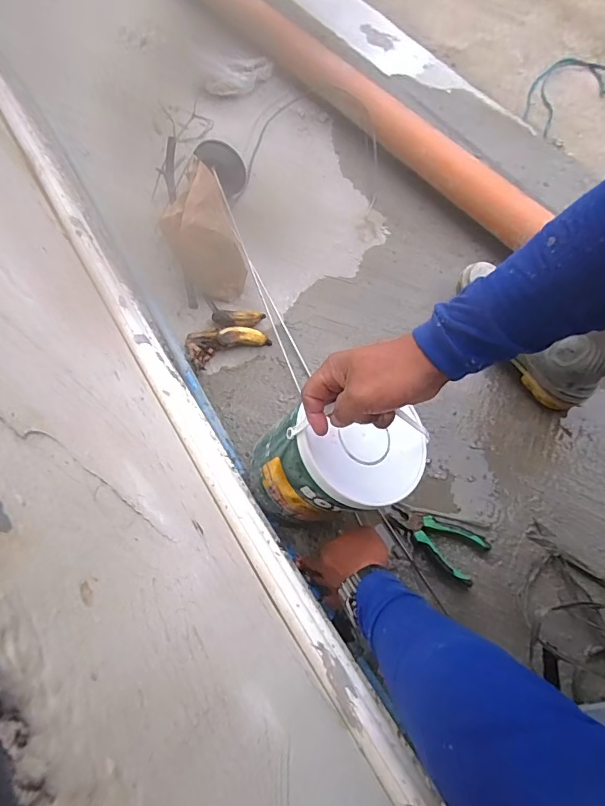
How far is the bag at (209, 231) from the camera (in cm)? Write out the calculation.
Edges: (182, 178), (236, 301)
Physical size: about 24.2 cm
Size in pixels = sqrt((236 - 182)^2 + (301 - 178)^2) = 134 px
Focal length: about 450 px
Distance = focal length * physical size / size in pixels = 450 * 24.2 / 134 = 81.3 cm
